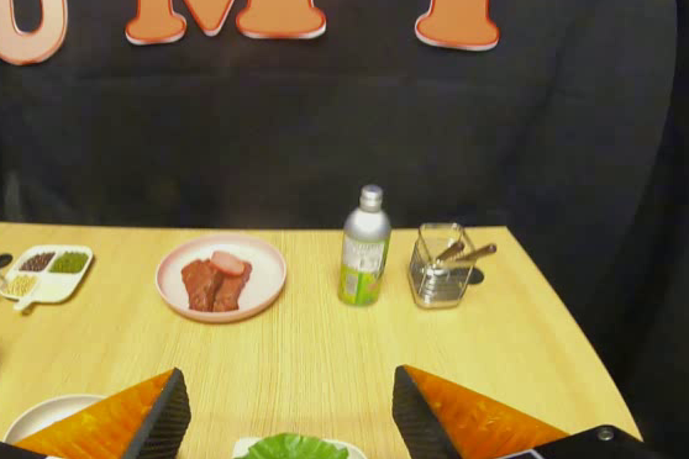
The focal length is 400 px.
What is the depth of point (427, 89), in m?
0.690
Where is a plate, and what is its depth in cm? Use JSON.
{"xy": [264, 283], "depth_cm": 66.1}
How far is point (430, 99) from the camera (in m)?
0.700
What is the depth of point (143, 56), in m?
0.717
